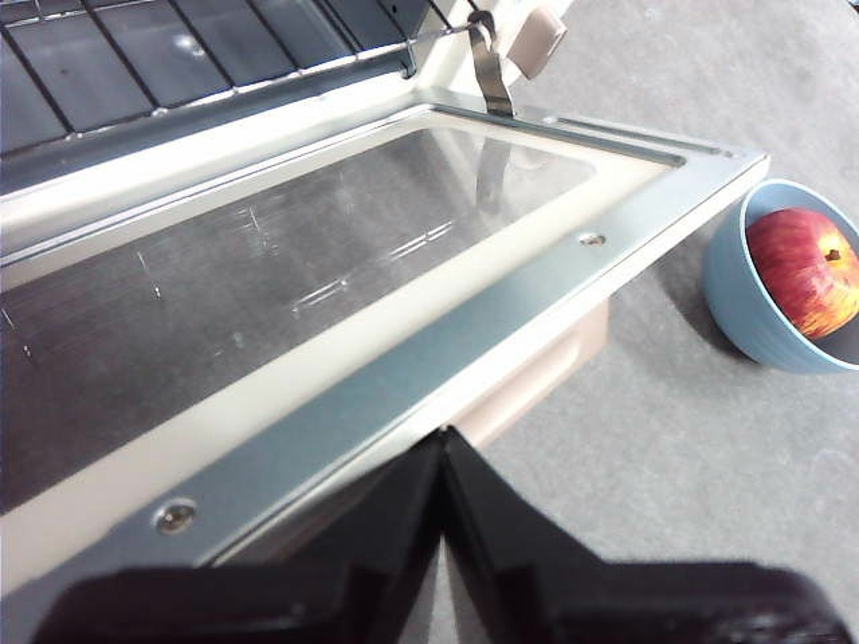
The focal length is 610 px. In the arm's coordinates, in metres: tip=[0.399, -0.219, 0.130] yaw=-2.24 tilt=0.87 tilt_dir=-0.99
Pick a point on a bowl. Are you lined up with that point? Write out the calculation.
Bowl: pixel (744, 309)
Where the gripper would land if it went straight down: (439, 445)
Gap right in the image ≈ 0.217 m
Gap up in the image ≈ 0.122 m
Image right, in the arm's axes = (cos(yaw), sin(yaw)) = (cos(-2.24), sin(-2.24)) = (-0.620, -0.784)
Image up, in the arm's axes = (-sin(yaw), cos(yaw)) = (0.784, -0.620)
Move = gap right * image right + gap up * image up = 0.217 * (-0.620, -0.784) + 0.122 * (0.784, -0.620) = (-0.039, -0.246) m
Goal = tip + move = (0.399, -0.219) + (-0.039, -0.246) = (0.360, -0.465) m
Length of the move = sqrt((-0.039)^2 + (-0.246)^2) = 0.249 m
Lined up (within 0.02 m)? 0.249 >= 0.02, so no
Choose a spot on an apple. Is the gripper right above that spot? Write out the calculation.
Apple: pixel (807, 264)
Where the gripper would land if it went straight down: (439, 445)
Gap right in the image ≈ 0.254 m
Gap up in the image ≈ 0.149 m
Image right, in the arm's axes = (cos(yaw), sin(yaw)) = (cos(-2.24), sin(-2.24)) = (-0.620, -0.784)
Image up, in the arm's axes = (-sin(yaw), cos(yaw)) = (0.784, -0.620)
Move = gap right * image right + gap up * image up = 0.254 * (-0.620, -0.784) + 0.149 * (0.784, -0.620) = (-0.041, -0.292) m
Goal = tip + move = (0.399, -0.219) + (-0.041, -0.292) = (0.358, -0.511) m
Length of the move = sqrt((-0.041)^2 + (-0.292)^2) = 0.295 m
Lined up (within 0.02 m)? 0.295 >= 0.02, so no
